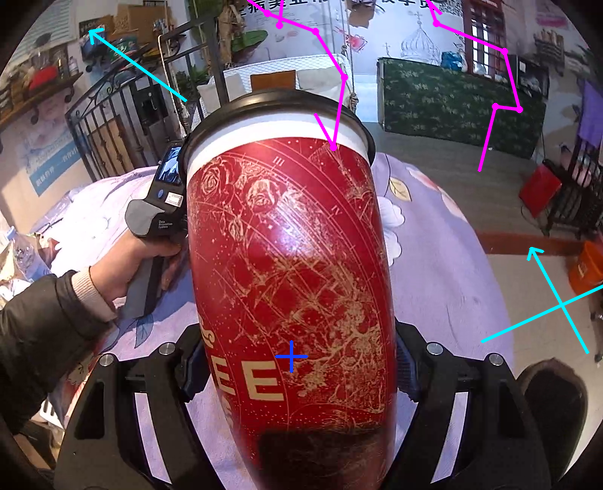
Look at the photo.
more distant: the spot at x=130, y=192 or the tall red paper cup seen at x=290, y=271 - the spot at x=130, y=192
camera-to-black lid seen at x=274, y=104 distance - 0.075 meters
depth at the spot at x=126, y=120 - 0.913 meters
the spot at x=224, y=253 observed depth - 0.069 meters
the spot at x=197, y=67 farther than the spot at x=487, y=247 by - 0.867 meters
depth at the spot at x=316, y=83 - 1.488 meters
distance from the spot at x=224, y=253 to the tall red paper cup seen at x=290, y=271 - 0.022 meters
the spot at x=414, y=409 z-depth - 0.139 meters
